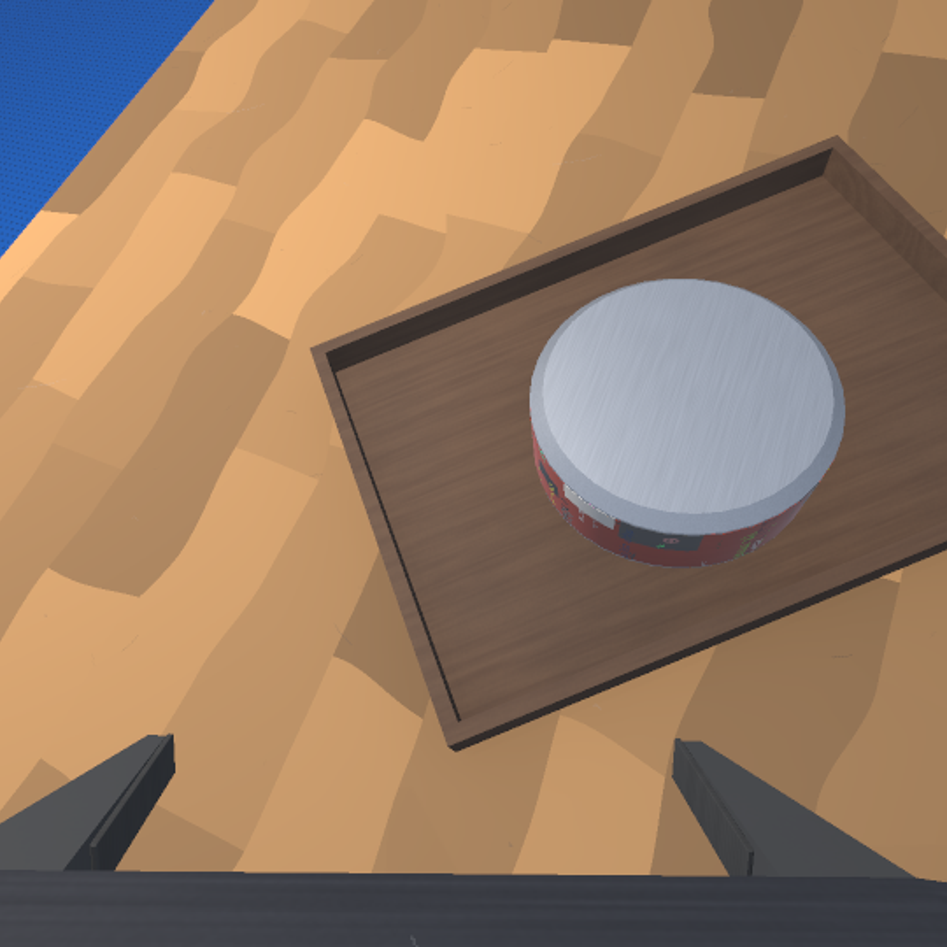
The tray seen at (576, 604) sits 93 mm from the gripper's fingertips.
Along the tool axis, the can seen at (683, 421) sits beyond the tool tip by 72 mm.
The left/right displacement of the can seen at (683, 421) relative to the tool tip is 70 mm right.
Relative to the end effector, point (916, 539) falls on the right.
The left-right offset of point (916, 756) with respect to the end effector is 126 mm right.
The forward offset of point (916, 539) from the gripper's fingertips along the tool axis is 64 mm.
